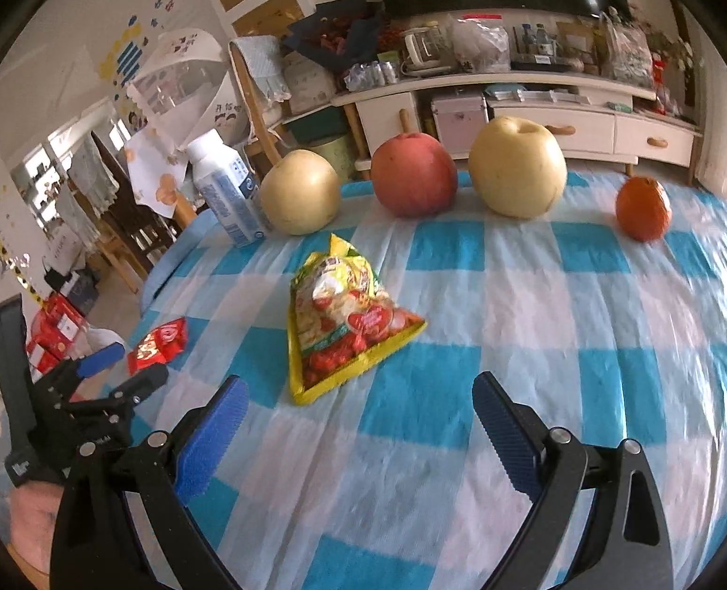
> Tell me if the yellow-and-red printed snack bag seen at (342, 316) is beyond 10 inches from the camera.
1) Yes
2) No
2
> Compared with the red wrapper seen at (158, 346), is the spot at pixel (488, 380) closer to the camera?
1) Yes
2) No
1
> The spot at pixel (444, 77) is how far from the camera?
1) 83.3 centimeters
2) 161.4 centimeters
1
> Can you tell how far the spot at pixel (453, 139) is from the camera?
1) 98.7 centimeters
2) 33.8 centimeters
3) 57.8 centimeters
1
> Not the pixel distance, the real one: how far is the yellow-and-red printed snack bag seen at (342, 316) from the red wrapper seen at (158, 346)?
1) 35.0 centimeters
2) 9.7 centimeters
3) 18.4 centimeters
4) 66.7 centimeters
3
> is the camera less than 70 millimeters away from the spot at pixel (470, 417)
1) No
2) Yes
1
